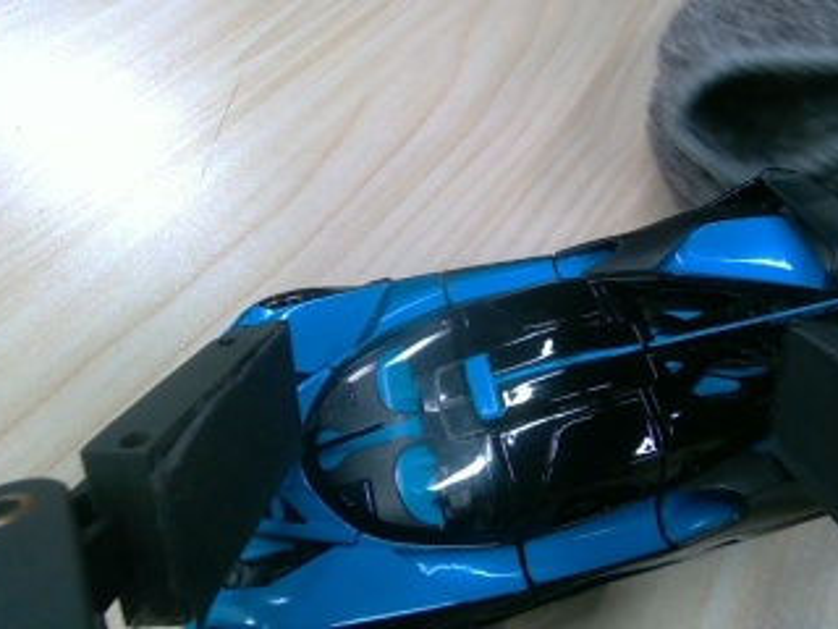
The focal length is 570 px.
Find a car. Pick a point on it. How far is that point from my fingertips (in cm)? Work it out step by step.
Where the fingertips would meet: pixel (528, 352), depth ≈ 11.4 cm
Car: pixel (535, 391), depth ≈ 9.4 cm
Forward = object depth - fingertip depth = 9.4 - 11.4 = -2.0 cm
Right of the fingertips ≈ 0.0 cm
Down from the fingertips ≈ 0.5 cm
Total distance = √(forward² + right² + down²) = √((-2.0)² + 0.0² + 0.5²) = 2.1 cm
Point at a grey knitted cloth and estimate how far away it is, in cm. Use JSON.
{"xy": [823, 111], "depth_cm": 13.2}
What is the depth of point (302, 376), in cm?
10.8
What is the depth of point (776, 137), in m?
0.138
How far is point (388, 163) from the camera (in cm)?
16.8
